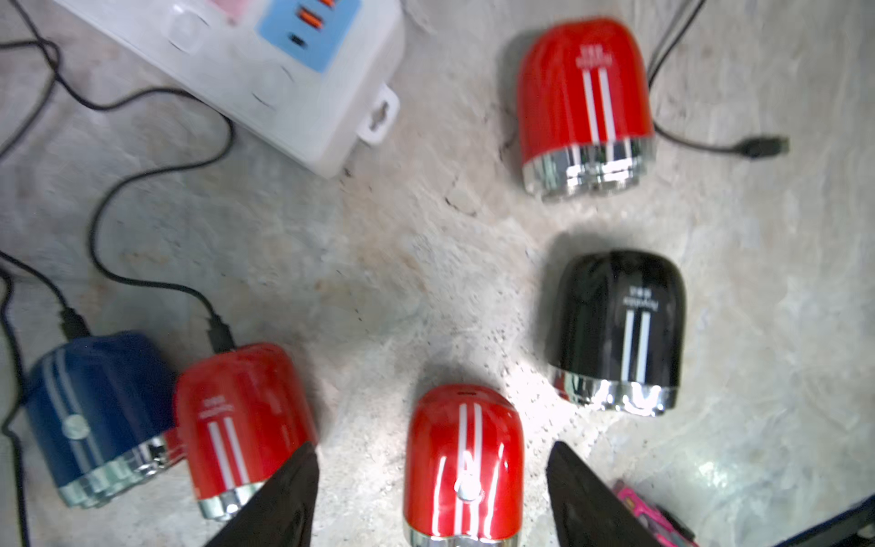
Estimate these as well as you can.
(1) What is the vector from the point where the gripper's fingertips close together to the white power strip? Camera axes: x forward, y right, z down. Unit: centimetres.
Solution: [3.7, -5.2, -11.8]
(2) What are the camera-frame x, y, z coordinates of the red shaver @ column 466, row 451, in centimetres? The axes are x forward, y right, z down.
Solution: [13.4, 1.5, 7.1]
